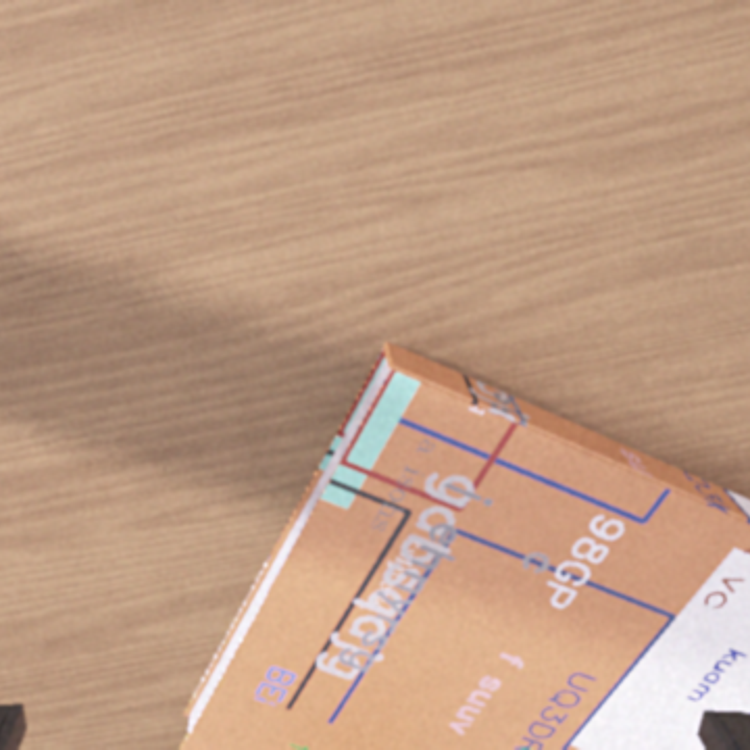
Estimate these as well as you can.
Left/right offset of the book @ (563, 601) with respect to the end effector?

right by 6.5 centimetres

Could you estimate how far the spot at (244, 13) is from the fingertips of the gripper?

14.7 centimetres

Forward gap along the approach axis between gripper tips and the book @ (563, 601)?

9.6 centimetres

